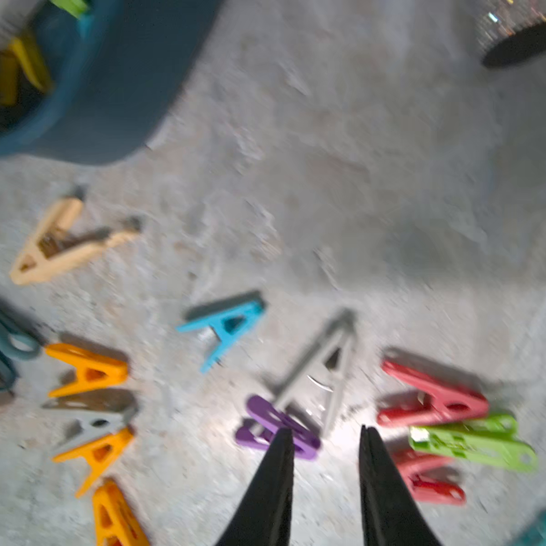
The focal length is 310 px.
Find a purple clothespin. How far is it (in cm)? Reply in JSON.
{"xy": [260, 408], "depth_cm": 16.5}
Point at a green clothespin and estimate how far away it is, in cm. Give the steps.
Location: (478, 440)
Edges: (470, 460), (479, 418)
Apparent size = √((479 − 470)² + (460 − 418)²) = 43 px
Actual size ≈ 2.1 cm
Distance from the camera = focal length × actual size ÷ apparent size = 310 × 2.1 ÷ 43 = 15.1 cm
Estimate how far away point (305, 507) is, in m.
0.18
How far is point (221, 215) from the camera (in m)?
0.17
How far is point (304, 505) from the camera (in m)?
0.18
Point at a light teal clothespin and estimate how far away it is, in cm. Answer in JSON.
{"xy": [232, 321], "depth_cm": 17.4}
